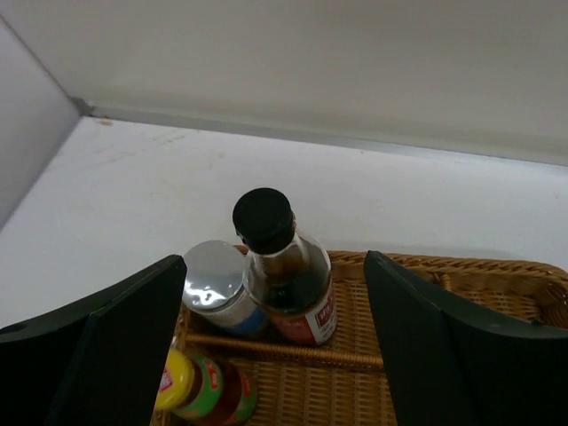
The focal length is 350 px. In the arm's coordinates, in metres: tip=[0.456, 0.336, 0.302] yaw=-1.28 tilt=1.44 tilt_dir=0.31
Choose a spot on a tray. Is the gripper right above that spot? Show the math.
Tray: pixel (334, 383)
Going straight down, the gripper lands at: (314, 357)
Error right in the image ≈ 0.016 m
Error up in the image ≈ -0.017 m
Image right, in the arm's axes = (cos(yaw), sin(yaw)) = (cos(-1.28), sin(-1.28)) = (0.287, -0.958)
Image up, in the arm's axes = (-sin(yaw), cos(yaw)) = (0.958, 0.287)
Move = error right × image right + error up × image up = 0.016 × (0.287, -0.958) + (-0.017) × (0.958, 0.287) = (-0.012, -0.020) m
Goal = tip + move = (0.456, 0.336) + (-0.012, -0.020) = (0.444, 0.316) m
Distance to move = √((-0.012)² + (-0.020)²) = 0.023 m
Lined up (within 0.02 m)? 0.023 ≥ 0.02, so no
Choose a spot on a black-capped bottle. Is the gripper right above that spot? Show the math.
Black-capped bottle: pixel (287, 275)
Going straight down, the gripper lands at: (314, 357)
Error right in the image ≈ -0.004 m
Error up in the image ≈ 0.024 m
Image right, in the arm's axes = (cos(yaw), sin(yaw)) = (cos(-1.28), sin(-1.28)) = (0.287, -0.958)
Image up, in the arm's axes = (-sin(yaw), cos(yaw)) = (0.958, 0.287)
Move = error right × image right + error up × image up = -0.004 × (0.287, -0.958) + 0.024 × (0.958, 0.287) = (0.022, 0.011) m
Goal = tip + move = (0.456, 0.336) + (0.022, 0.011) = (0.478, 0.347) m
Distance to move = √(0.022² + 0.011²) = 0.025 m
Lined up (within 0.02 m)? 0.025 ≥ 0.02, so no
